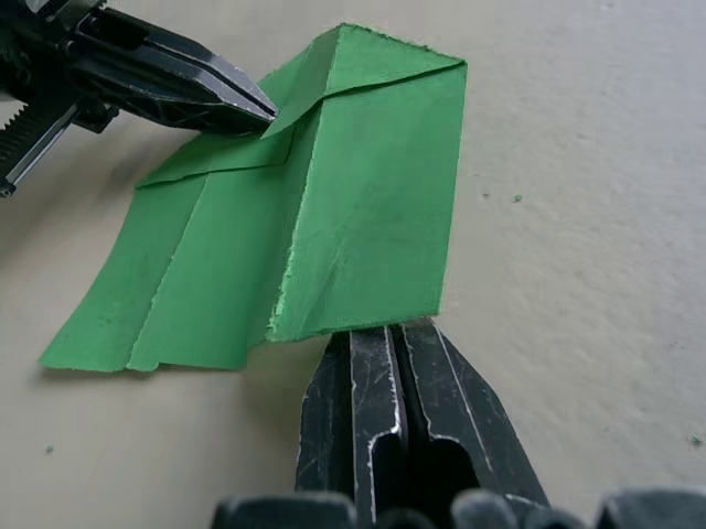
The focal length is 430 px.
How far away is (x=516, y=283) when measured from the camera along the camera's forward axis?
103 millimetres

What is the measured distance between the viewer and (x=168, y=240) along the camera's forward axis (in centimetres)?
15.8

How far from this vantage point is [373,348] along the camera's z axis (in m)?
0.07

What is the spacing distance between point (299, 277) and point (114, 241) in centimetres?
11.4

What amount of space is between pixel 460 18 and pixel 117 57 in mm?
125

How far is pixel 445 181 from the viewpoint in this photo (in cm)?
10.7

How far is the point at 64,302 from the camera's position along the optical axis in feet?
0.54

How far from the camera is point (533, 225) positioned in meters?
0.11

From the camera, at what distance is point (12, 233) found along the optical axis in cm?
20.0

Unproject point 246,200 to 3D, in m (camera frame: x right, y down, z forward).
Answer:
(-0.037, -0.022, 0.151)

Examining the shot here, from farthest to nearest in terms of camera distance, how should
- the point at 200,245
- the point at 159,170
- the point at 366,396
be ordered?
1. the point at 159,170
2. the point at 200,245
3. the point at 366,396

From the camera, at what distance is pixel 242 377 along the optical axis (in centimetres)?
11.9

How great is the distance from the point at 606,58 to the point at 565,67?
0.01m

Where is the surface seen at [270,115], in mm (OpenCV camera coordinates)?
(-31, -55, 160)

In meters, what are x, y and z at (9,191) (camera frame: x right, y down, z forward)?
(-0.121, -0.025, 0.150)

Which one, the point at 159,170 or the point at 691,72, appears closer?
the point at 691,72

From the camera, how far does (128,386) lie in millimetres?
135

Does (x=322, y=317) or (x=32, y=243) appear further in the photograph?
(x=32, y=243)

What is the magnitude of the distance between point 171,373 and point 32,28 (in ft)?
0.43

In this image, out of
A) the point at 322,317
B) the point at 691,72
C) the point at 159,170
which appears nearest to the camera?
the point at 322,317

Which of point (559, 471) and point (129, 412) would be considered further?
point (129, 412)

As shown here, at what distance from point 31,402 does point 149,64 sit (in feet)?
0.40

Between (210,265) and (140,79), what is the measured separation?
0.07 meters
